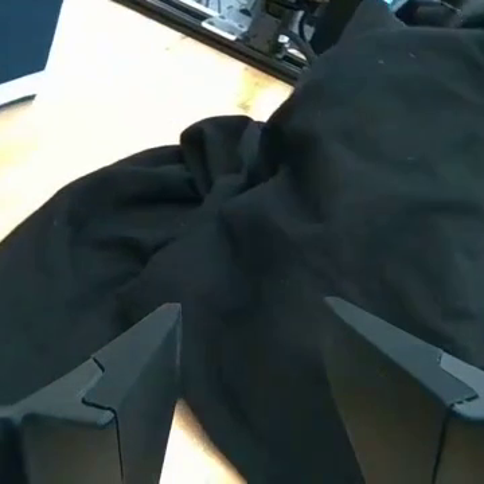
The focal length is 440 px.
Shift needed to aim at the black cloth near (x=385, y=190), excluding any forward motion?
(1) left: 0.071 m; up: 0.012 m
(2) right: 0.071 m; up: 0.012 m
(2)

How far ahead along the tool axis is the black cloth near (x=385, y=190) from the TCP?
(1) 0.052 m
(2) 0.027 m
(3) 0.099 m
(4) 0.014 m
(3)

